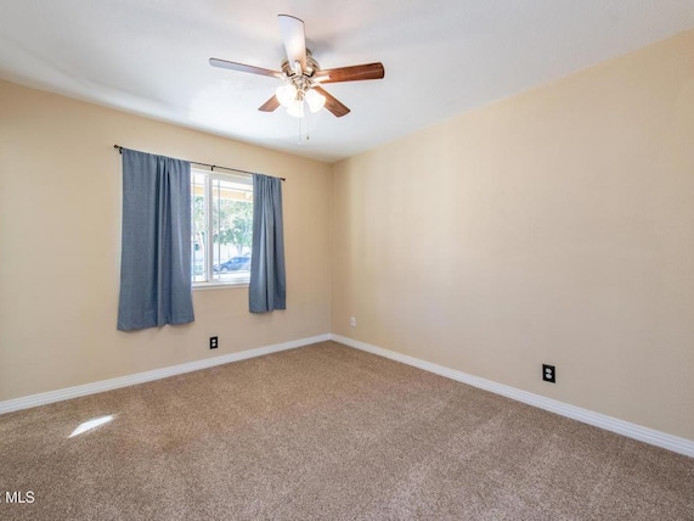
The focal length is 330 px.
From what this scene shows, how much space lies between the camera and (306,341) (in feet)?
14.2

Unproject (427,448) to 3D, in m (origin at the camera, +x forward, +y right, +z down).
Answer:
(2.04, 0.49, 1.17)

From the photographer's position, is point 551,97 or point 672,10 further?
point 551,97

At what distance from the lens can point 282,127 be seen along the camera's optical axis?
3.26 meters

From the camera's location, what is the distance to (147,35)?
192 cm

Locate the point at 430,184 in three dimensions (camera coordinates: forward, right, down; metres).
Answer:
(3.37, 0.85, -0.78)

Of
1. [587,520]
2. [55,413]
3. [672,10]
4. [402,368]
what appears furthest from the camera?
[402,368]

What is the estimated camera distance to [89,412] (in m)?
2.42

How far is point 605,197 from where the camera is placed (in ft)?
7.53

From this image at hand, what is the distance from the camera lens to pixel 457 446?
2067 mm

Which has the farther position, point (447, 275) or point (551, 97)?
point (447, 275)

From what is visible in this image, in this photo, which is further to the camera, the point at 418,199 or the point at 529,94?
the point at 418,199

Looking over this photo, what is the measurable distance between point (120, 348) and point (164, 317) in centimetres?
44

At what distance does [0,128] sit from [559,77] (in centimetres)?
419

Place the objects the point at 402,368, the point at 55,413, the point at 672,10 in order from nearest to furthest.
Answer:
the point at 672,10 → the point at 55,413 → the point at 402,368

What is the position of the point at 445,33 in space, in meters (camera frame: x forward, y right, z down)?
(1.97, 0.58, -1.35)

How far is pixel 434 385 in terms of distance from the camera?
9.91ft

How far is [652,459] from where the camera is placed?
196 cm

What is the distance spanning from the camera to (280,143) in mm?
3750

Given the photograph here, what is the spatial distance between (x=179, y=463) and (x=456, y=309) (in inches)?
98.8

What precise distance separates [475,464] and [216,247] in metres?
3.08

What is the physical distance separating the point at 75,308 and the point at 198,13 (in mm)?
2478

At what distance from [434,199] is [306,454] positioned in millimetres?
2533
